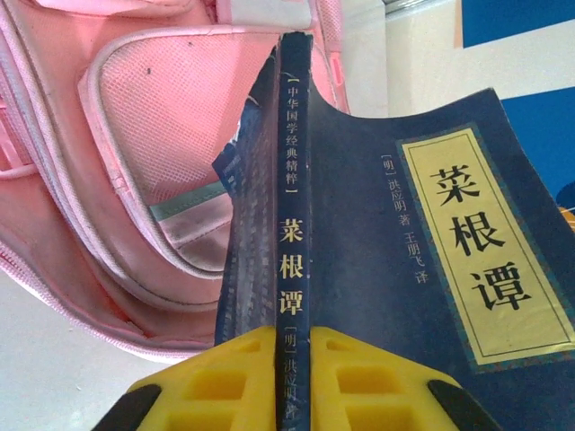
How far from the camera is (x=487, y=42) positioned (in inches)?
25.51

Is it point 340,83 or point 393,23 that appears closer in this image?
point 340,83

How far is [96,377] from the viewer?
21.7 centimetres

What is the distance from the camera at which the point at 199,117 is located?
8.24 inches

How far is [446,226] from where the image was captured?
0.14 metres

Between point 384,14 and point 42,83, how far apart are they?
72.9cm

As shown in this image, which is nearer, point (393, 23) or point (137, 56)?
point (137, 56)

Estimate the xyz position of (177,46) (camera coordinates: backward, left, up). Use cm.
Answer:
(-19.8, 6.2, 9.5)

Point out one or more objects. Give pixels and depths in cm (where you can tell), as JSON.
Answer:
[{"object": "mesh pocket", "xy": [171, 126]}, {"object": "dark blue book", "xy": [422, 269], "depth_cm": 14.0}]

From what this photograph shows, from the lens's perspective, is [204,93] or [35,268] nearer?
[35,268]

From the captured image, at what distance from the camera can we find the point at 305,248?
90 millimetres

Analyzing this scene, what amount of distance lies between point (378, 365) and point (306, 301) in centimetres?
2.2

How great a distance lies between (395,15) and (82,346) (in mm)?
801

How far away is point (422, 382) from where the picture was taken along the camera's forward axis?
6.3cm

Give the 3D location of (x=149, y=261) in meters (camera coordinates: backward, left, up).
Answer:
(-0.195, 0.077, -0.026)

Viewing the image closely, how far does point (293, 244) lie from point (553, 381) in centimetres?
10.1

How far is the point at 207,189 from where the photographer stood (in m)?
0.21

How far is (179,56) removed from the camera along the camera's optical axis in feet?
0.65
